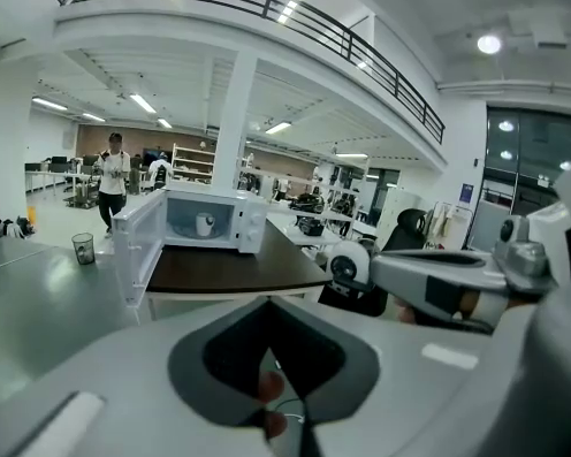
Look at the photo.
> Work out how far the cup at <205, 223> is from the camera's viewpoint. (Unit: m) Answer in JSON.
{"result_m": 0.69}
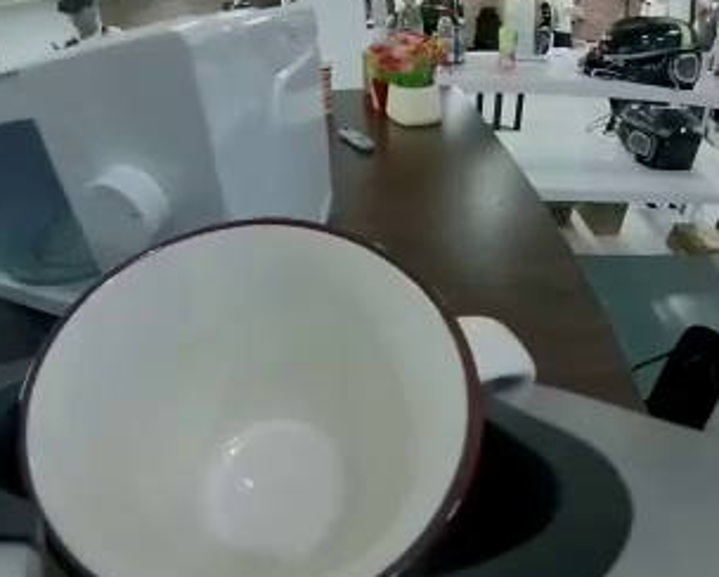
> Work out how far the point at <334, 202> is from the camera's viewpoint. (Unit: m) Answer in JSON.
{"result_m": 0.47}
